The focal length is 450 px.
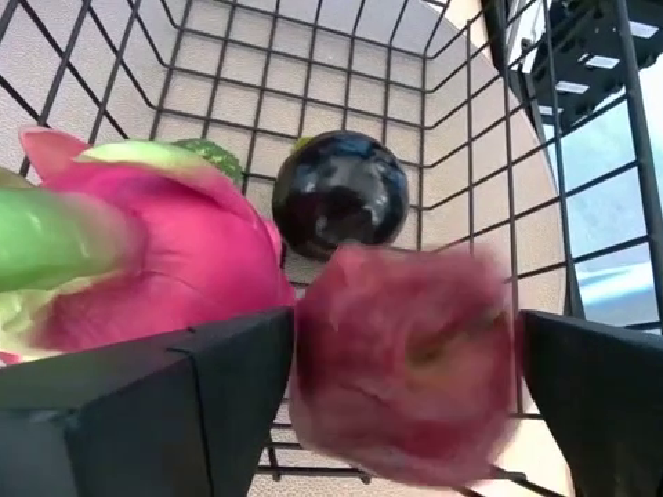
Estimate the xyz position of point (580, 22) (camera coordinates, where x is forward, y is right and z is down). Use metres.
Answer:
(0.400, 0.233, -0.211)

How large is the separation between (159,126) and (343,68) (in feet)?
0.40

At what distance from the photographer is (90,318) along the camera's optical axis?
0.358 ft

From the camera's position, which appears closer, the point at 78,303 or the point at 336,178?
the point at 78,303

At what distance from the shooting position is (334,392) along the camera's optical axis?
10.1 centimetres

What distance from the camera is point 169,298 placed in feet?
0.38

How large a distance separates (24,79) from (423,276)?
24.9 cm

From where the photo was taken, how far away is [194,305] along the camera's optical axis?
0.12 m

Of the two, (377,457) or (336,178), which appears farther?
(336,178)

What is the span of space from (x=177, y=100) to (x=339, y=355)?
0.21m

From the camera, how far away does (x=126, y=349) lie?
0.212ft

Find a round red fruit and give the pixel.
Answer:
(401, 362)

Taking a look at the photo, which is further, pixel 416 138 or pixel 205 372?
pixel 416 138

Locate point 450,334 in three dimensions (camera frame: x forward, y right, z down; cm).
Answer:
(9.9, 2.7, 1.9)

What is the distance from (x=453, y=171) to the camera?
28.7cm

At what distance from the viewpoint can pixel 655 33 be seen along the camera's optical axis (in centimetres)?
41.2

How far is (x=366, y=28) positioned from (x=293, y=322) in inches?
10.67

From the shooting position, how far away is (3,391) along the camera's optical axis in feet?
0.16
